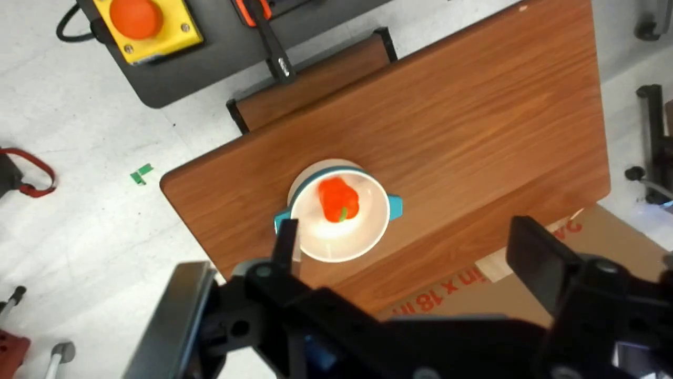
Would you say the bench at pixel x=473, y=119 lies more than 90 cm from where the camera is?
no
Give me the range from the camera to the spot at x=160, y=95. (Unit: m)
~0.443 m
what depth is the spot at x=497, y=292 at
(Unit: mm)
~607 mm
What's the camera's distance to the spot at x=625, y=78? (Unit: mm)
~1484 mm
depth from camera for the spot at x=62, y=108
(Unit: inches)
~42.0 in
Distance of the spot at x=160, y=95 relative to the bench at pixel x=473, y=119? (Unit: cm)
~40.6 cm
